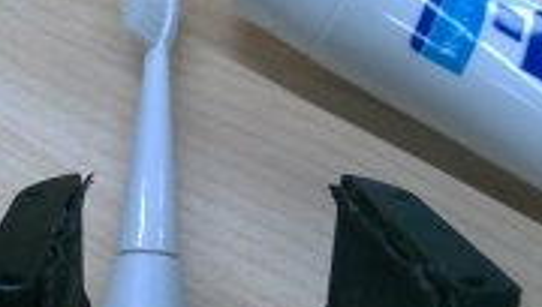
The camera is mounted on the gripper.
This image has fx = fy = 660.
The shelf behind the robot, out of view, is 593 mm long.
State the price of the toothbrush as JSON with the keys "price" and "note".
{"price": null, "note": "The price can't be told from the photo."}
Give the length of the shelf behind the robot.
593 mm
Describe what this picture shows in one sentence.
A pale toothbrush and a white tube with blue markings lie on a light wood-grain surface, with two black gripper fingers at the bottom of the view.
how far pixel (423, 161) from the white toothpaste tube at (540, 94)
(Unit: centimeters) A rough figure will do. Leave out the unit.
3
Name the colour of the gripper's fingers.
The gripper's fingers are black.
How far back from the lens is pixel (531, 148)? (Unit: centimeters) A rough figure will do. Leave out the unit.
17
